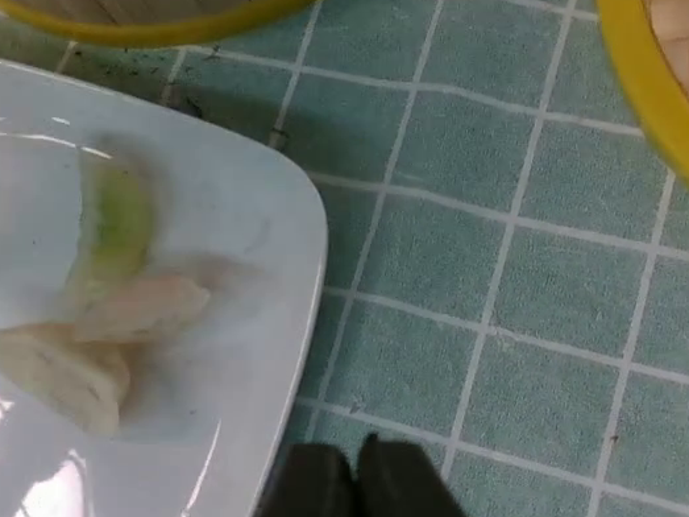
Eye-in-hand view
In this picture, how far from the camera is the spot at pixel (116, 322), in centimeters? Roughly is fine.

Looks like 42 centimeters.

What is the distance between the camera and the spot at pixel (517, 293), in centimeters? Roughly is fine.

Somewhere near 41 centimeters.

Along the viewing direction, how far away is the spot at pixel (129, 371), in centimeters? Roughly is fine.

Roughly 42 centimeters from the viewpoint.

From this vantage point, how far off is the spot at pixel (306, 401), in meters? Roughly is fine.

It's 0.41 meters away.

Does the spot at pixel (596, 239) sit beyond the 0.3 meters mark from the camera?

Yep.

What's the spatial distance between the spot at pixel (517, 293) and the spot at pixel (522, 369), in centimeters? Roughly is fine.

Looks like 3 centimeters.

